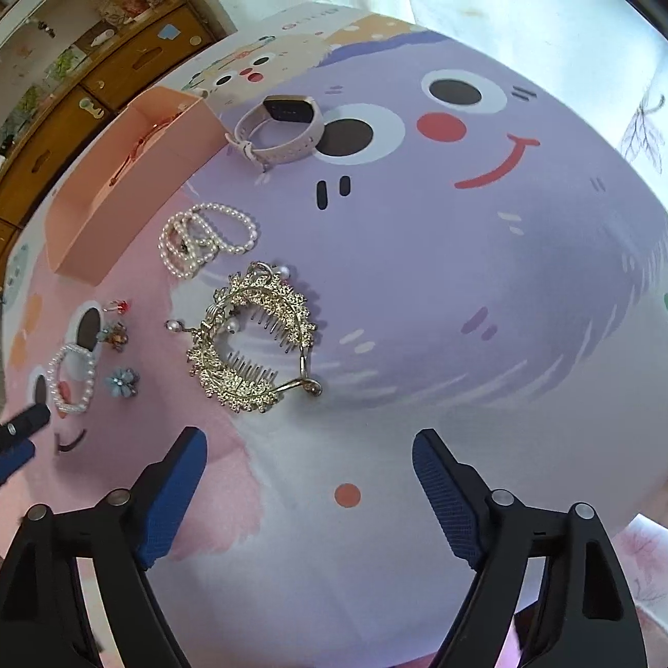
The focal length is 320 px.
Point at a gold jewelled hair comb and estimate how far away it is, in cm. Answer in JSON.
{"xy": [240, 384], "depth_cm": 16.3}
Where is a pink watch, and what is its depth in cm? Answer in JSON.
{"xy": [277, 107], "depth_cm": 17.4}
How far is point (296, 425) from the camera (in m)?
0.154
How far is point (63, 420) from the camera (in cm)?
21.6
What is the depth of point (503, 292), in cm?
13.3
